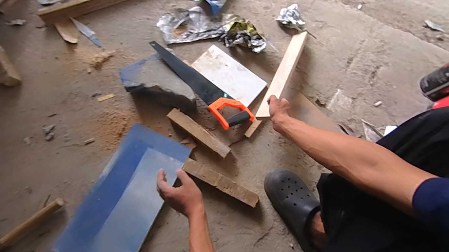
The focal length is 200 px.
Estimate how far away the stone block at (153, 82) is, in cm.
71.4
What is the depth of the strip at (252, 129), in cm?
71.0
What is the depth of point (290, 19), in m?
0.834
